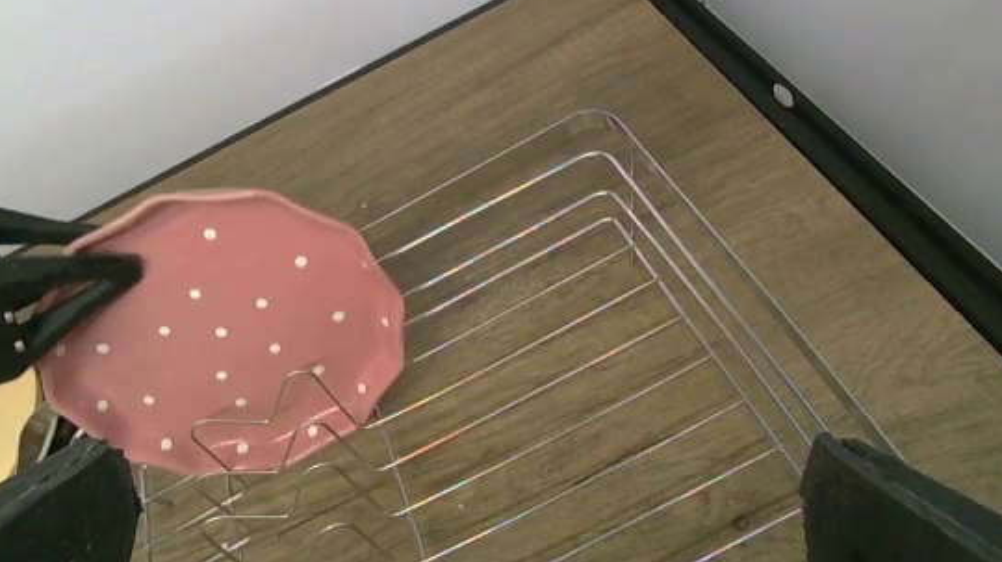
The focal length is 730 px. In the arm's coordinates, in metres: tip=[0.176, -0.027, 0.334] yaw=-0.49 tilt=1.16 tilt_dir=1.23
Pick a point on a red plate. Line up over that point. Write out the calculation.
Red plate: at (258, 292)
Going straight down, the gripper lands: below the picture
Offset right in the picture ≈ -0.187 m
Offset up in the picture ≈ 0.194 m
Picture right, in the arm's axes = (cos(yaw), sin(yaw)) = (cos(-0.49), sin(-0.49)) = (0.882, -0.471)
Picture up, in the arm's axes = (-sin(yaw), cos(yaw)) = (0.471, 0.882)
Move = offset right × picture right + offset up × picture up = -0.187 × (0.882, -0.471) + 0.194 × (0.471, 0.882) = (-0.074, 0.259) m
Goal = tip + move = (0.176, -0.027) + (-0.074, 0.259) = (0.102, 0.232) m
Length of the move = √((-0.074)² + 0.259²) = 0.269 m
Lined up before the move (within 0.02 m)? 0.269 ≥ 0.02, so no
